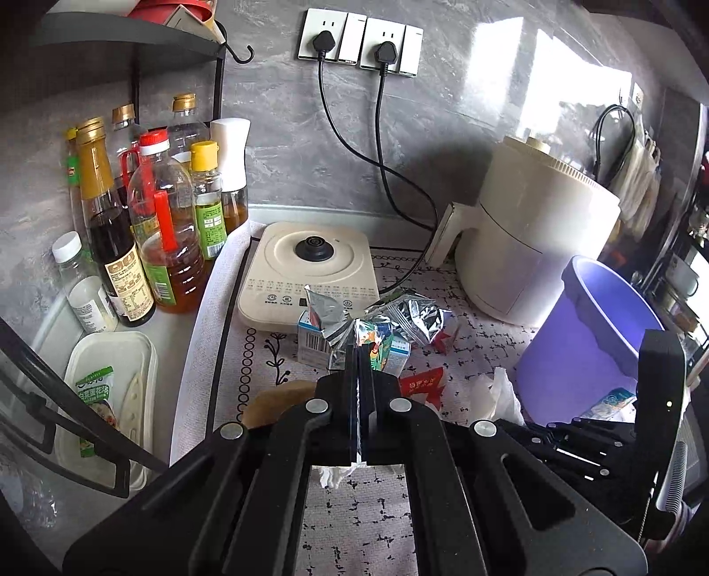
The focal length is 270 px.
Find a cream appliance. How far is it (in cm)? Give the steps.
Location: (294, 254)
Edge pixels: (247, 274), (376, 285)
Size in pixels = sqrt((376 - 247)^2 + (285 - 274)^2) = 129 px
True size: about 17.0 cm
Depth = focal length * true size / size in pixels = 270 * 17.0 / 129 = 35.6 cm
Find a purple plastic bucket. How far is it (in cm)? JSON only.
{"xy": [582, 355], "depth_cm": 18.4}
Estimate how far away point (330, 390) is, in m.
0.092
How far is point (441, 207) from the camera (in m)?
0.482
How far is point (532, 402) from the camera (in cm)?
24.4
